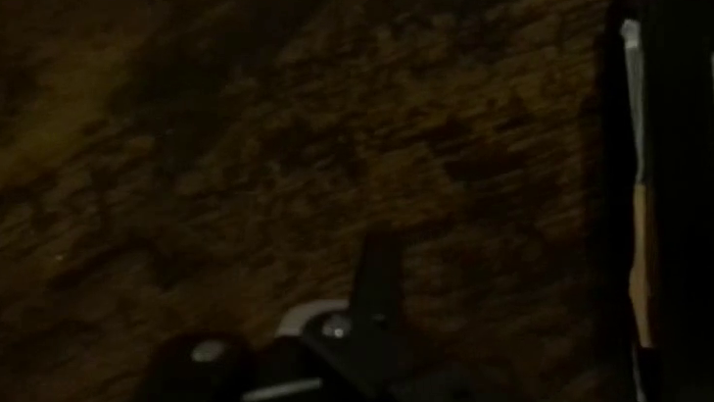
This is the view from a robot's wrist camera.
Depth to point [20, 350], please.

about 203 millimeters

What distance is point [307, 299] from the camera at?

about 198 millimeters

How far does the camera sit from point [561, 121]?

about 187 millimeters

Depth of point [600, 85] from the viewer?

about 185 millimeters

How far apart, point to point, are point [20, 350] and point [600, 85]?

about 167 millimeters

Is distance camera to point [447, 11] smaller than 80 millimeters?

no

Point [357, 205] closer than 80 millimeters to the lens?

no

